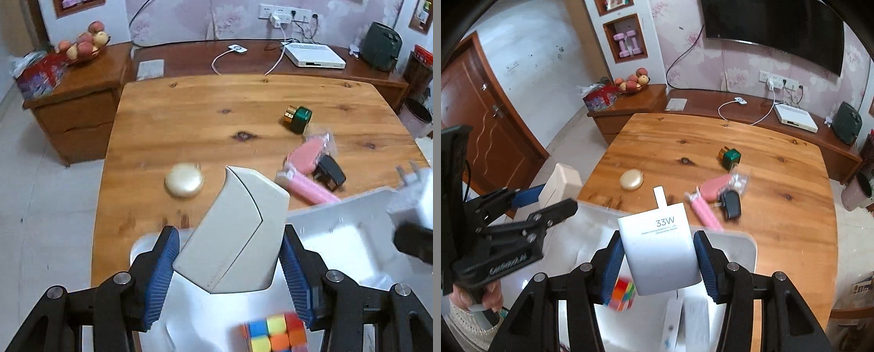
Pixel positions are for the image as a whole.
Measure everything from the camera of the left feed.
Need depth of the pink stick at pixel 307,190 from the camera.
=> 320 mm
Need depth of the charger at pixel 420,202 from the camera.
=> 93 mm
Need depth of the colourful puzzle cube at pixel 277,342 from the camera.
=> 179 mm
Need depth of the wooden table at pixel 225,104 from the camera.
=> 447 mm
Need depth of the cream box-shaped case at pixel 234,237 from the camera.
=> 103 mm
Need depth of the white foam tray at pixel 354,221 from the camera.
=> 296 mm
